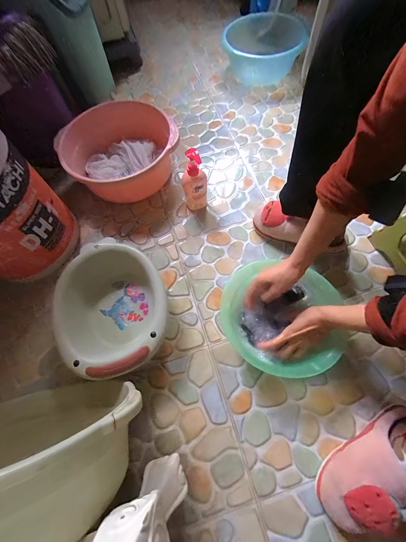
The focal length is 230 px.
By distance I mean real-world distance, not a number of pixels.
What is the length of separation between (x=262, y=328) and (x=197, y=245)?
285 mm

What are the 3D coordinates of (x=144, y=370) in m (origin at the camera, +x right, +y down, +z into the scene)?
(-0.135, 0.228, 0.524)

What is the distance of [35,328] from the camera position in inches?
22.72

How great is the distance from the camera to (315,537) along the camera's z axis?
0.40m

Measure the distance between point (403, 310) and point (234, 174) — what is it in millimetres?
599

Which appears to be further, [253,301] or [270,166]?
[270,166]

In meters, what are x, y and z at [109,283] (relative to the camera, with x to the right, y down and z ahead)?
(-0.244, 0.033, 0.591)

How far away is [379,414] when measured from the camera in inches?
17.75

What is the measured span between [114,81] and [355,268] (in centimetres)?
149.6

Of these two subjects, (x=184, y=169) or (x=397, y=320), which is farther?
(x=184, y=169)

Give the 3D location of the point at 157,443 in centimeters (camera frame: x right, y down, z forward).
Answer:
(-9.5, 36.0, 47.4)

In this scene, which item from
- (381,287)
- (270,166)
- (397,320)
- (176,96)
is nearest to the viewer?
(397,320)

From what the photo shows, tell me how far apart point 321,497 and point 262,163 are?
834mm

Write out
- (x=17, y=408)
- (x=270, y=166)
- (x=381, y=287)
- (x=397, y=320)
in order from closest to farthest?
(x=397, y=320) → (x=17, y=408) → (x=381, y=287) → (x=270, y=166)

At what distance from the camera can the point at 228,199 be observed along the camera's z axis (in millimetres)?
710

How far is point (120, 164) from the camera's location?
0.72m

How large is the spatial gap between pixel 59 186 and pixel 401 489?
1027mm

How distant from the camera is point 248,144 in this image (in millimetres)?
783

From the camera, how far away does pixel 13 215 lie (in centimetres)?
46.0

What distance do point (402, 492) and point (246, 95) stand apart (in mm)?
1167

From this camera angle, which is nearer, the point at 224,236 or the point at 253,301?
the point at 253,301

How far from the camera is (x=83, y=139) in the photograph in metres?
0.73

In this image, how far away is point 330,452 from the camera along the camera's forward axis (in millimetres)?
446
